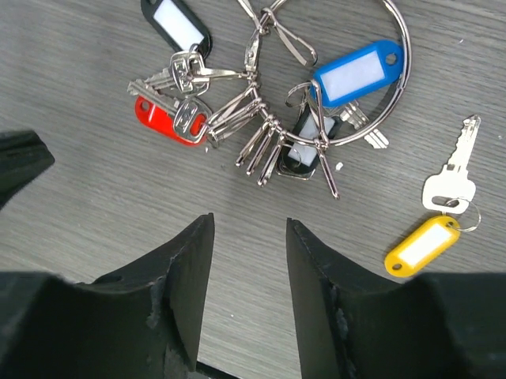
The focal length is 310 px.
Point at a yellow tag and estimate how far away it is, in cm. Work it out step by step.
Position in the image: (421, 247)
Edge pixels: (389, 272), (455, 220)
Apparent span = √((455 − 389)² + (272 − 220)²) = 84 px
Physical span ≈ 4.8 cm
Distance = focal length × physical span ÷ apparent span = 310 × 4.8 ÷ 84 = 17.7 cm
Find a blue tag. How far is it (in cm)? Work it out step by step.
Position in the image: (356, 71)
Edge pixels: (321, 90), (404, 53)
Apparent span = √((404 − 321)² + (90 − 53)²) = 91 px
Physical span ≈ 4.4 cm
Distance = focal length × physical span ÷ apparent span = 310 × 4.4 ÷ 91 = 15.0 cm
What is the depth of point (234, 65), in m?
0.17
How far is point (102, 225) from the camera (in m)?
0.23
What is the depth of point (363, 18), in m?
0.15
